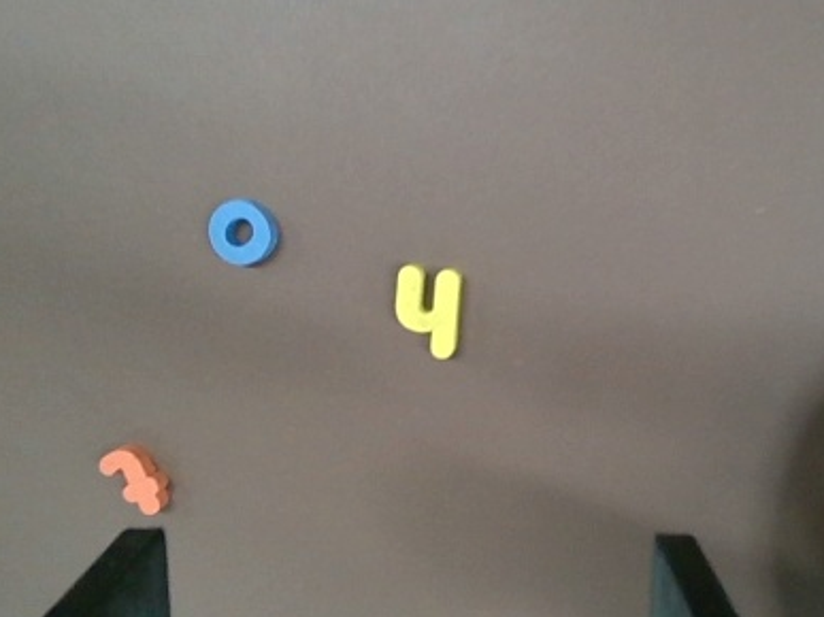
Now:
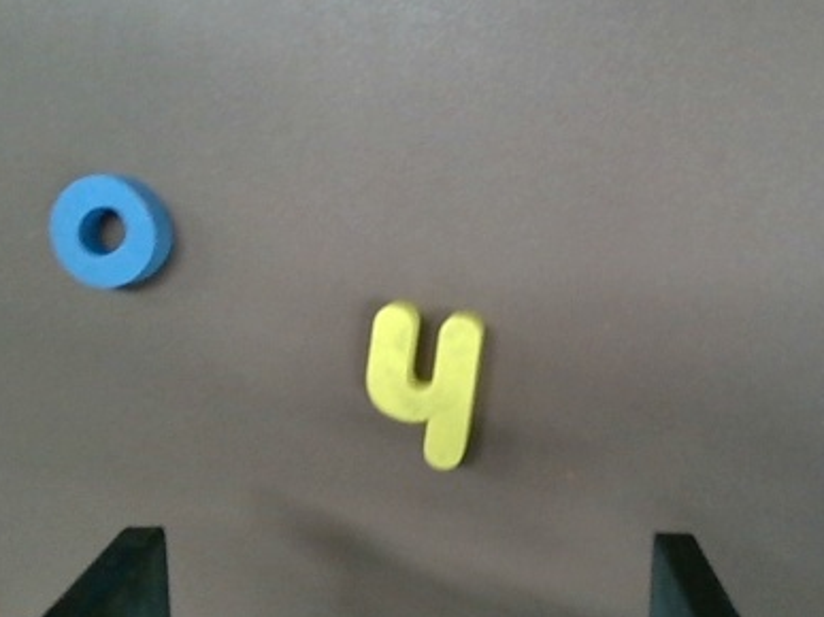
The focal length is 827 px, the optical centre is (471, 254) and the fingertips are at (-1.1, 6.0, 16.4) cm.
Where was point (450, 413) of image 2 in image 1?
[444, 327]
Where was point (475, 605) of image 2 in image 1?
[465, 441]
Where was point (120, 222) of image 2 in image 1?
[249, 226]
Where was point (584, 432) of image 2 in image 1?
[523, 336]
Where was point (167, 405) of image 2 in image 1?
[279, 333]
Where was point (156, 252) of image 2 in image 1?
[271, 243]
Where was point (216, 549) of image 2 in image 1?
[312, 417]
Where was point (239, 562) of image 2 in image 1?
[326, 424]
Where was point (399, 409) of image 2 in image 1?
[415, 325]
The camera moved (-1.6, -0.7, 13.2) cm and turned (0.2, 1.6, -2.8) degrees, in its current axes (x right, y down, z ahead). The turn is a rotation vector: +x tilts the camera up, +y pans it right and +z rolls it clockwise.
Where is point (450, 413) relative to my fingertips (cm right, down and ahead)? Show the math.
Match in image 1: (444, 327)
Lens distortion: small
Corrected for the turn = (444, 327) rotated by (-0.2, -1.6, 2.8) degrees = (417, 328)
Parallax in y = 328 − 413 = -85 px
Pixels from centre = 328 − 254 = 74 px
Depth = (focal length × move down − pixels from centre × move ahead) ÷ parallax = (827 × (-0.7) − 74 × 13.2) ÷ (-85) = (-578.9 − 976.8) ÷ (-85) = -1555.7 ÷ (-85) = 18.3 cm
Right of the camera = (x − centre x) × depth ÷ focal length = (450 − 471) × 18.3 ÷ 827 = -0.5 cm
Down from the camera = (y − centre y) × depth ÷ focal length = (413 − 254) × 18.3 ÷ 827 = 3.5 cm
Offset = (right, down, depth) − fingertips = (-0.5, 3.5, 18.3) − (-1.1, 6.0, 16.4) = (0.6, -2.5, 1.9) cm
If I closed now, would that point be between the fingertips? no
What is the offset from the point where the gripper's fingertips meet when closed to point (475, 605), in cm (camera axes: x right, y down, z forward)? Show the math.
Match in image 1: (465, 441)
Lens distortion: small
Corrected for the turn = (465, 441) rotated by (-0.2, -1.6, 2.8) degrees = (433, 443)
Parallax in y = 443 − 605 = -162 px
Pixels from centre = 443 − 254 = 189 px
Depth = (focal length × move down − pixels from centre × move ahead) ÷ parallax = (827 × (-0.7) − 189 × 13.2) ÷ (-162) = (-578.9 − 2494.8) ÷ (-162) = -3073.7 ÷ (-162) = 19.0 cm
Right of the camera = (x − centre x) × depth ÷ focal length = (475 − 471) × 19.0 ÷ 827 = 0.1 cm
Down from the camera = (y − centre y) × depth ÷ focal length = (605 − 254) × 19.0 ÷ 827 = 8.1 cm
Offset = (right, down, depth) − fingertips = (0.1, 8.1, 19.0) − (-1.1, 6.0, 16.4) = (1.2, 2.1, 2.6) cm
If I closed now, would that point be between the fingertips? no
